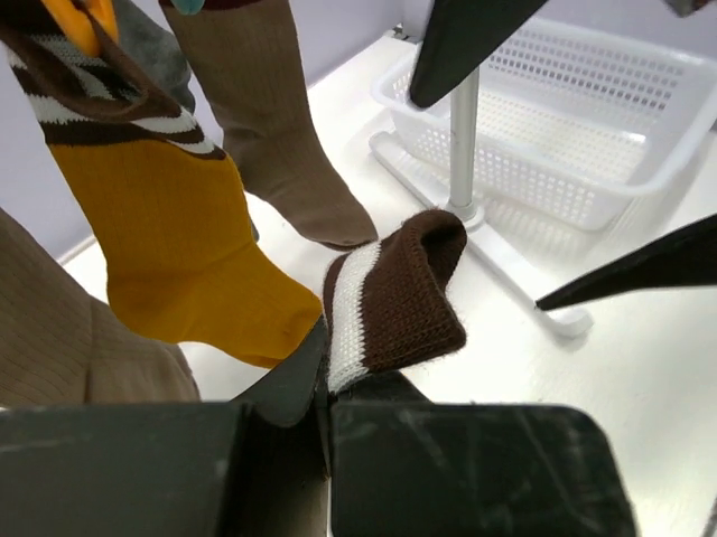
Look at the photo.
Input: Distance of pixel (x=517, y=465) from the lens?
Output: 0.031 meters
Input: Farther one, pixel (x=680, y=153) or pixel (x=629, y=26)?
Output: pixel (x=629, y=26)
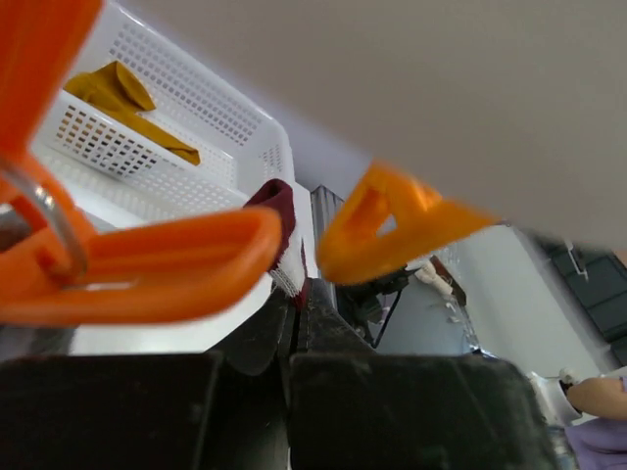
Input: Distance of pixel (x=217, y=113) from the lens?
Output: 0.659 meters
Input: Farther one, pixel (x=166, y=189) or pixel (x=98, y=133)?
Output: pixel (x=166, y=189)
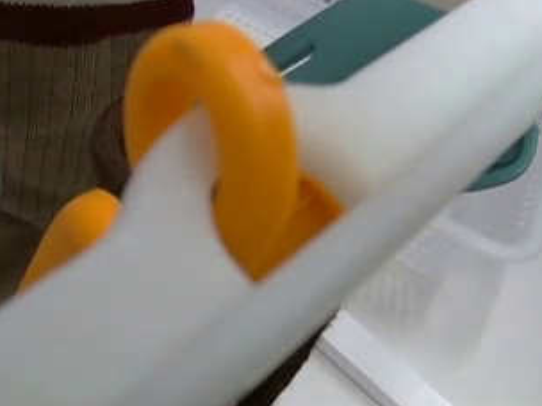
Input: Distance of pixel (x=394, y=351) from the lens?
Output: 0.526 meters
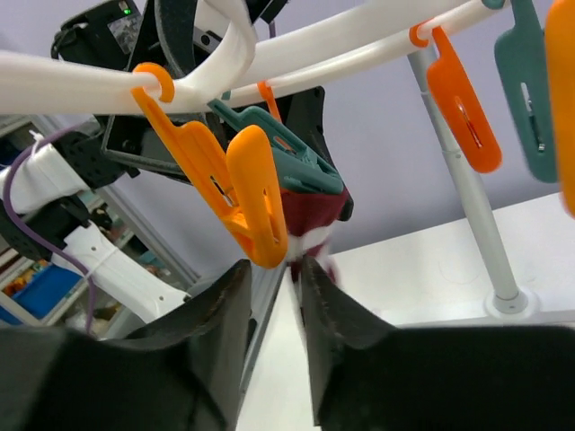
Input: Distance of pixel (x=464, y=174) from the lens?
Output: 0.311 meters
